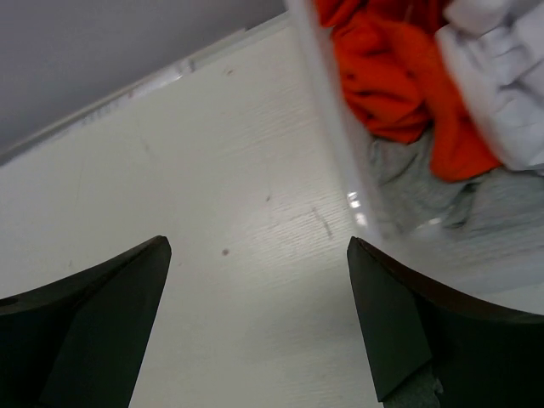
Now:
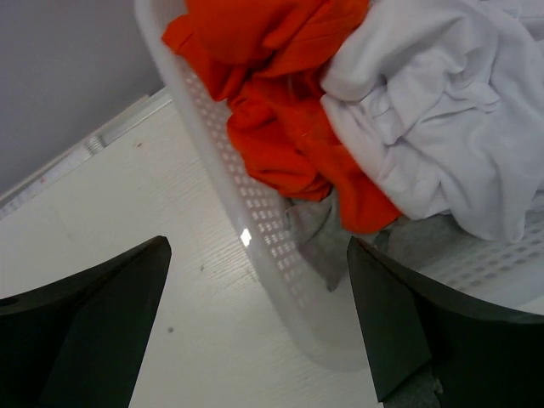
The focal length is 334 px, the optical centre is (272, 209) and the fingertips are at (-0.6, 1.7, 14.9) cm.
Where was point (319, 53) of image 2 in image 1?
out of view
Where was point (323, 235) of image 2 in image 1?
[402, 181]
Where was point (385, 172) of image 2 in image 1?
[493, 115]
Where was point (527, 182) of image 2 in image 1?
out of view
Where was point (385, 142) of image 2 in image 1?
[500, 82]
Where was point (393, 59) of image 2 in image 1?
out of view
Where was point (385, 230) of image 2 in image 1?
[472, 183]
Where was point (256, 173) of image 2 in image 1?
[354, 97]
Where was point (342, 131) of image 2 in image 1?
[454, 67]
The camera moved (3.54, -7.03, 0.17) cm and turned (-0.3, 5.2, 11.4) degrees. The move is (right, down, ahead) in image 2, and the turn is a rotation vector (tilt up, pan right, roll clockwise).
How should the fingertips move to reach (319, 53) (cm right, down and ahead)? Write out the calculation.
In image 1: out of view, so can't triangulate
Depth ≈ 21.3 cm
Right of the camera = (x - centre x) × depth / focal length = (319 - 272) × 21.3 / 334 = 3.0 cm
Down from the camera = (y - centre y) × depth / focal length = (53 - 209) × 21.3 / 334 = -9.9 cm
Offset = (right, down, depth) - fingertips = (3.0, -9.9, 21.3) - (-0.6, 1.7, 14.9) = (3.6, -11.6, 6.4) cm
Would closing now pinch that exact spot? no
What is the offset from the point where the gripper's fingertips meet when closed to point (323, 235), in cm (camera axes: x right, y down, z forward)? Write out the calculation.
In image 1: (402, 181)
Lens distortion: small
With the camera's turn undone = (402, 181) rotated by (0.3, -5.2, -11.4) degrees = (361, 159)
Parallax in y = 159 - 235 = -76 px
Pixels from centre = 159 - 209 = -50 px
Depth = (focal length × move down - pixels from centre × move ahead) / parallax = (334 × (-7.03) - (-50) × 0.17) / (-76) = (-2348.02 - (-8.5)) / (-76) = -2339.52 / (-76) = 30.8 cm
Right of the camera = (x - centre x) × depth / focal length = (323 - 272) × 30.8 / 334 = 4.7 cm
Down from the camera = (y - centre y) × depth / focal length = (235 - 209) × 30.8 / 334 = 2.4 cm
Offset = (right, down, depth) - fingertips = (4.7, 2.4, 30.8) - (-0.6, 1.7, 14.9) = (5.3, 0.7, 15.9) cm
Would closing now pinch that exact spot? no
